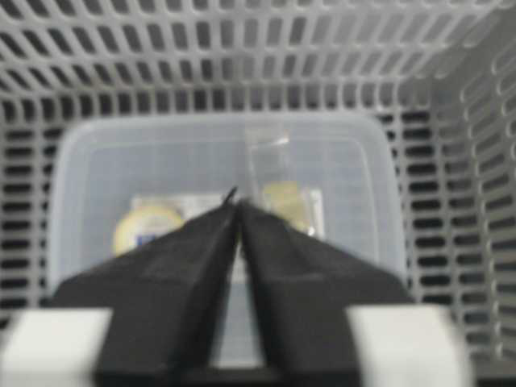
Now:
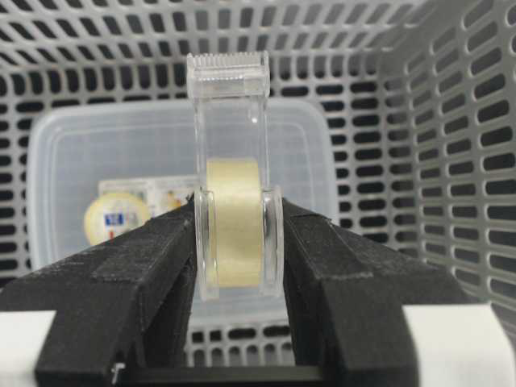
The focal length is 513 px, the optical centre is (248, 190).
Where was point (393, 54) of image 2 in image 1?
[446, 81]
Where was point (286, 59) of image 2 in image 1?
[332, 86]
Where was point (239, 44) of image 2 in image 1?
[286, 66]
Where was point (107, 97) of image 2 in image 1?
hidden
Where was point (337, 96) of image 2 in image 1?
[387, 125]
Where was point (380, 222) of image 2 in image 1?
[440, 263]
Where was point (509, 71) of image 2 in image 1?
out of view
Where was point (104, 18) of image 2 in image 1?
[147, 29]
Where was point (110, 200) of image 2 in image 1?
[144, 214]
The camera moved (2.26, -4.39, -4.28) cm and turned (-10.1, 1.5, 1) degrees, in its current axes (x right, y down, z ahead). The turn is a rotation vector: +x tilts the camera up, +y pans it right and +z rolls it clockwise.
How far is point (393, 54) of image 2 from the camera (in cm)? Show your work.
In image 1: (446, 81)
Lens distortion: small
Without the rotation = (446, 81) rotated by (10.1, -1.5, -1) degrees = (438, -20)
Parallax in y = -20 − 54 = -74 px
Pixels from centre = -20 − 190 = -210 px
Depth = (focal length × move down − pixels from centre × move ahead) ÷ parallax = (513 × (-4.39) − (-210) × (-4.28)) ÷ (-74) = (-2252.07 − 898.8) ÷ (-74) = -3150.87 ÷ (-74) = 42.6 cm
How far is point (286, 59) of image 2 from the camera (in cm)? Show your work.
In image 1: (332, 86)
Lens distortion: small
Without the rotation = (332, 86) rotated by (10.1, -1.5, -1) degrees = (320, -14)
Parallax in y = -14 − 59 = -73 px
Pixels from centre = -14 − 190 = -204 px
Depth = (focal length × move down − pixels from centre × move ahead) ÷ parallax = (513 × (-4.39) − (-204) × (-4.28)) ÷ (-73) = (-2252.07 − 873.12) ÷ (-73) = -3125.19 ÷ (-73) = 42.8 cm
